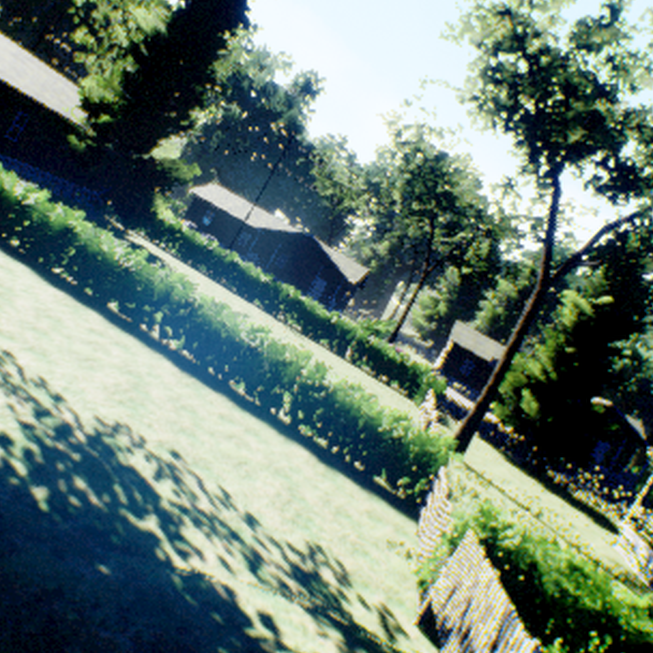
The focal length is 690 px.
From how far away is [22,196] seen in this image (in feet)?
66.7

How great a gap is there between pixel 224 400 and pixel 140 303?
415 cm

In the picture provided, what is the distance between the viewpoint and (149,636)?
663 centimetres

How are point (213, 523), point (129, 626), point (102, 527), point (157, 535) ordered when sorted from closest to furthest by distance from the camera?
point (129, 626), point (102, 527), point (157, 535), point (213, 523)

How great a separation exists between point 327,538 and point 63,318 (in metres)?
8.27

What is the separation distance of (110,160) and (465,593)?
34258mm

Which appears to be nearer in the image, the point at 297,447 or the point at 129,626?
the point at 129,626

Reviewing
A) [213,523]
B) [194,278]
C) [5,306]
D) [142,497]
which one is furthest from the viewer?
[194,278]

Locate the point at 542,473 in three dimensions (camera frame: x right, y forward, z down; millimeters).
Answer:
(12051, 42244, 8187)

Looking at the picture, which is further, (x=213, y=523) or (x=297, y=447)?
(x=297, y=447)

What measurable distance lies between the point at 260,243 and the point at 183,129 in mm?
36684

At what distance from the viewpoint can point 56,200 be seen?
38.0 m

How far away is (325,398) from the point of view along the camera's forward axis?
19.2 meters

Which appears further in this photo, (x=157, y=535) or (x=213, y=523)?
(x=213, y=523)

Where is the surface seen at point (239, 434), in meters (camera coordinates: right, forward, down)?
(-2.07, 16.01, 2.45)

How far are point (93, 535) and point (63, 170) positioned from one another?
115 feet

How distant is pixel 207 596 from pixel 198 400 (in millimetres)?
8836

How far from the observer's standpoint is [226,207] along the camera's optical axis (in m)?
76.1

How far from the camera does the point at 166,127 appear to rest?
38.2 m

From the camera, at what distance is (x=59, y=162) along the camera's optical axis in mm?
38862

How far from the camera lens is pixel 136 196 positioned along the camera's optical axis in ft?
132

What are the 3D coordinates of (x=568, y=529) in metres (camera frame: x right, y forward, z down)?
(9.42, 29.85, 7.93)

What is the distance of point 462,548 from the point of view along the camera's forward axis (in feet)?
37.6
